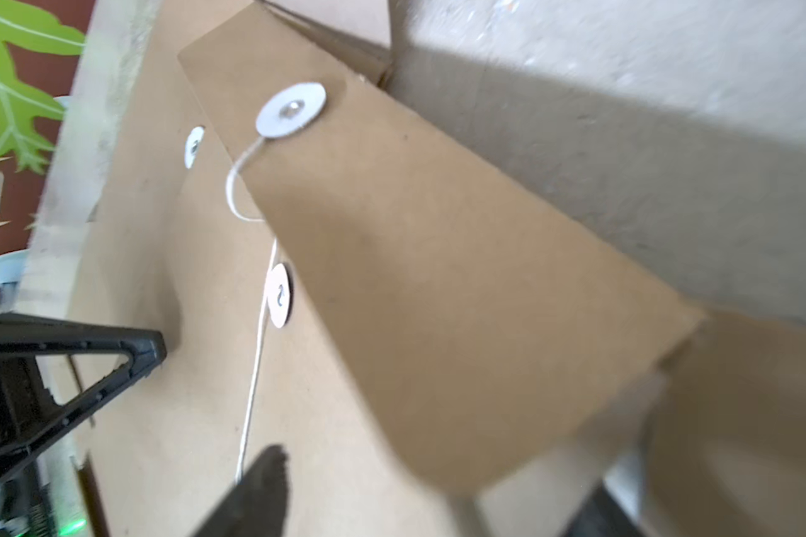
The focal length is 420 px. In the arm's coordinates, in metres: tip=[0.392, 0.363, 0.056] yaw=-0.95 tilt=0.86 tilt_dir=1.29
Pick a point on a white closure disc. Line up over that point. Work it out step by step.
White closure disc: at (296, 103)
Where the gripper would land: (495, 428)
Offset right in the image: about -0.041 m
Offset up in the image: about 0.090 m
Image right, in the arm's axes = (cos(yaw), sin(yaw)) = (cos(-0.95), sin(-0.95)) = (0.582, -0.813)
Image up, in the arm's axes = (-sin(yaw), cos(yaw)) = (0.813, 0.582)
Move = offset right * image right + offset up * image up = -0.041 * (0.582, -0.813) + 0.090 * (0.813, 0.582) = (0.049, 0.086) m
Target = tip + move = (0.392, 0.363) + (0.049, 0.086) = (0.441, 0.449) m
Distance to move = sqrt(0.049^2 + 0.086^2) = 0.099 m
Lined up before the move (within 0.02 m)? 0.099 >= 0.02, so no
